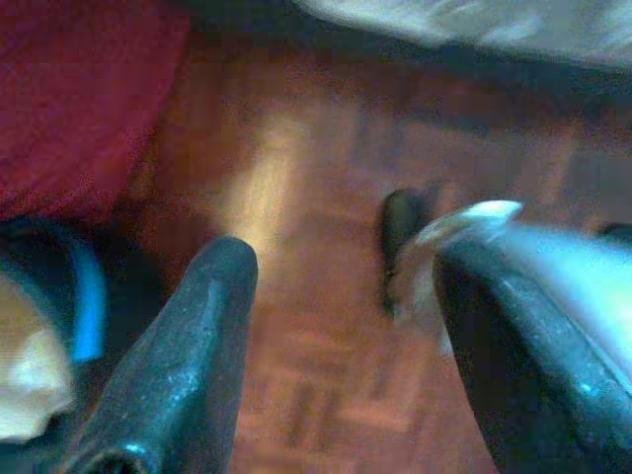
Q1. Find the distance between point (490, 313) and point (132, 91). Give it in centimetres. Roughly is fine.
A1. 57

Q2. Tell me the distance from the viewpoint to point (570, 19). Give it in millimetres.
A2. 312

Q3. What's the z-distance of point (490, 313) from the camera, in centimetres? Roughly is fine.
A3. 7

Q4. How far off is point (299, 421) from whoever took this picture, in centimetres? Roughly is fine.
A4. 69

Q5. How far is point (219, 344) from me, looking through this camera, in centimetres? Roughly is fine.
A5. 6

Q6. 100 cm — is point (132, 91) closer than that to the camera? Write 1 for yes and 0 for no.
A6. 1

